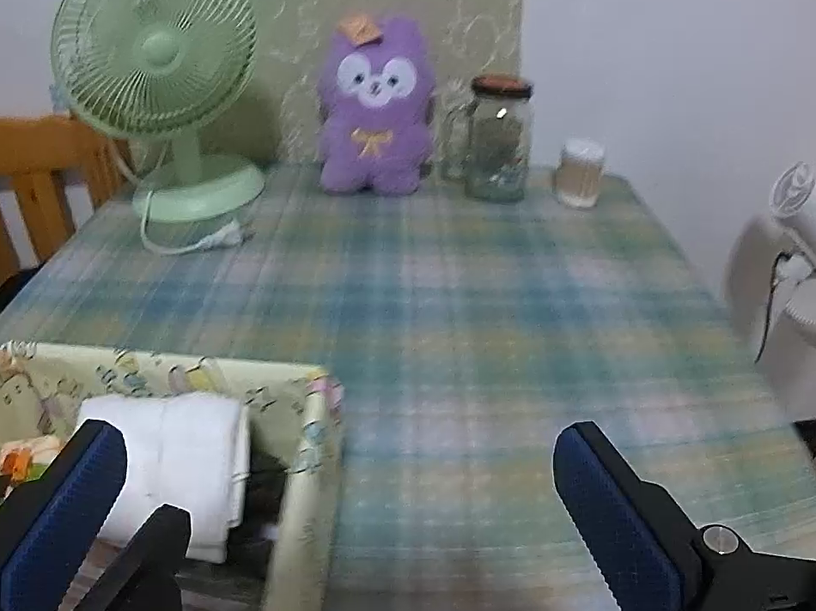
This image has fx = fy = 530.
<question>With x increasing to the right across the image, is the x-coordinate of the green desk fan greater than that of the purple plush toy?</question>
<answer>No</answer>
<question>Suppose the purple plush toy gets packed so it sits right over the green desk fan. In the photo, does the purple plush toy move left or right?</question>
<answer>Left</answer>
